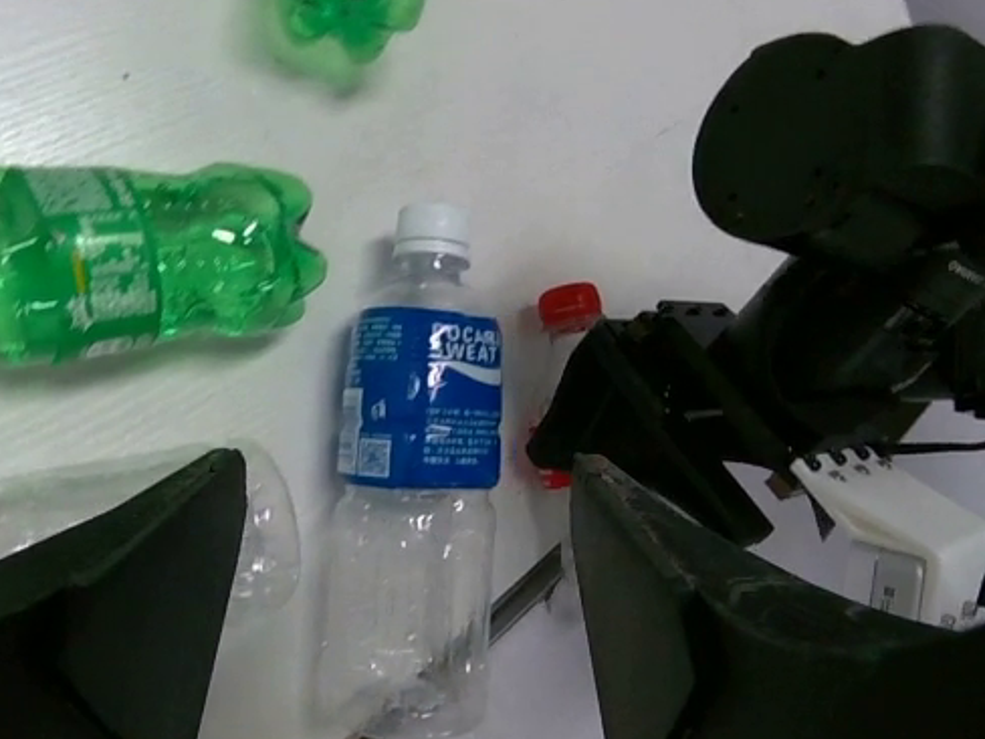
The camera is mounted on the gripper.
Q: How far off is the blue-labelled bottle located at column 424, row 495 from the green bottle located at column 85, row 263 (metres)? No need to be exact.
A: 0.15 meters
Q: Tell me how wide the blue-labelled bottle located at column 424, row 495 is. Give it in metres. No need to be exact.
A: 0.06 meters
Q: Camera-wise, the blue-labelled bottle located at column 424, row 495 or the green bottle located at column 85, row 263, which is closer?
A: the green bottle
